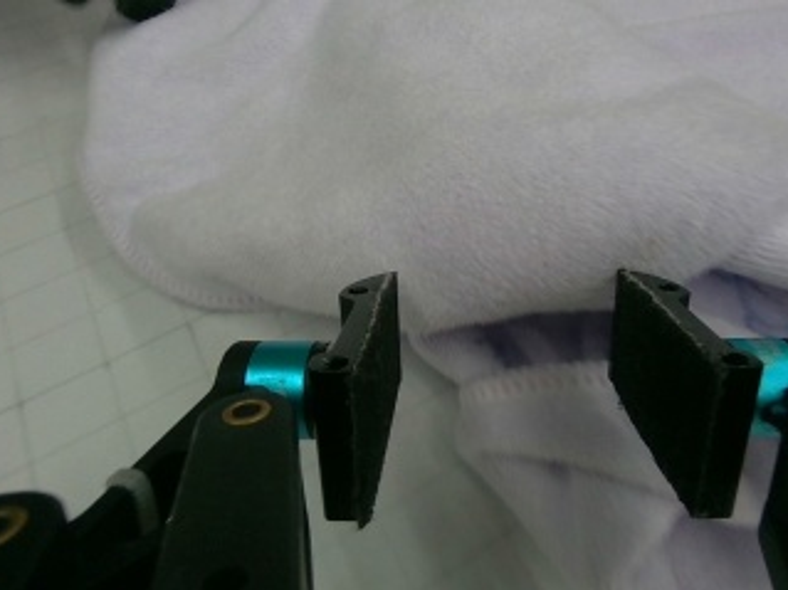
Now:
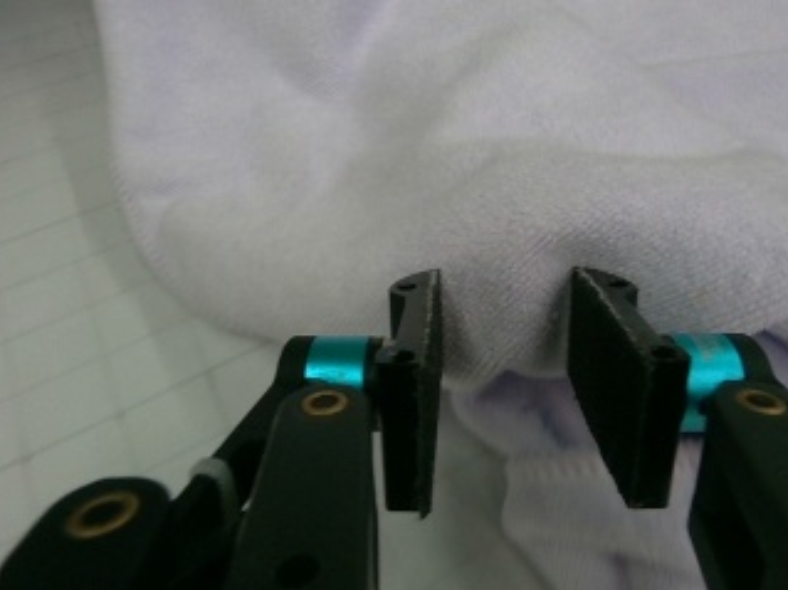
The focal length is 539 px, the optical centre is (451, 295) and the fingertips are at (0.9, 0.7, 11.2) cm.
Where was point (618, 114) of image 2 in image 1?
[567, 47]
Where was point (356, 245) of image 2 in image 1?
[312, 218]
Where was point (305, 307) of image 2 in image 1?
[269, 274]
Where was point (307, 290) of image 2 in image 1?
[269, 259]
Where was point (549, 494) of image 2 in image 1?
[493, 411]
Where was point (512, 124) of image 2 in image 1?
[467, 81]
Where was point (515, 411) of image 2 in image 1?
[468, 342]
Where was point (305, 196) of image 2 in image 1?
[264, 181]
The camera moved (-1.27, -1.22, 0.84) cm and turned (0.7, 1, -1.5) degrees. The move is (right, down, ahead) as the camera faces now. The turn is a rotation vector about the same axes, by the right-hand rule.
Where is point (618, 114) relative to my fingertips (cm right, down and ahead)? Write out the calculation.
In image 1: (567, 47)
Lens distortion: small
Without the rotation = (567, 47) rotated by (-0.7, -1, 1.5) degrees = (563, 59)
Shift in x = 563 - 618 = -55 px
Pixels from centre = 563 - 451 = 112 px
Depth = (focal length · move right - pixels from centre · move ahead) / shift = (539 · (-1.27) - 112 · 0.84) / (-55) = (-684.53 - 94.08) / (-55) = -778.61 / (-55) = 14.2 cm
Right of the camera = (x - centre x) · depth / focal length = (618 - 451) · 14.2 / 539 = 4.4 cm
Down from the camera = (y - centre y) · depth / focal length = (114 - 295) · 14.2 / 539 = -4.8 cm
From the fingertips = (right, down, depth) - fingertips = (4.4, -4.8, 14.2) - (0.9, 0.7, 11.2) = (3.5, -5.5, 3.0) cm
Between the fingers? no
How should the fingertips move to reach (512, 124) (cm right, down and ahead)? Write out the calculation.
In image 1: (467, 81)
Lens distortion: small
Without the rotation = (467, 81) rotated by (-0.7, -1, 1.5) degrees = (463, 89)
Shift in x = 463 - 512 = -49 px
Pixels from centre = 463 - 451 = 12 px
Depth = (focal length · move right - pixels from centre · move ahead) / shift = (539 · (-1.27) - 12 · 0.84) / (-49) = (-684.53 - 10.08) / (-49) = -694.61 / (-49) = 14.2 cm
Right of the camera = (x - centre x) · depth / focal length = (512 - 451) · 14.2 / 539 = 1.6 cm
Down from the camera = (y - centre y) · depth / focal length = (124 - 295) · 14.2 / 539 = -4.5 cm
From the fingertips = (right, down, depth) - fingertips = (1.6, -4.5, 14.2) - (0.9, 0.7, 11.2) = (0.7, -5.2, 3.0) cm
Between the fingers? no
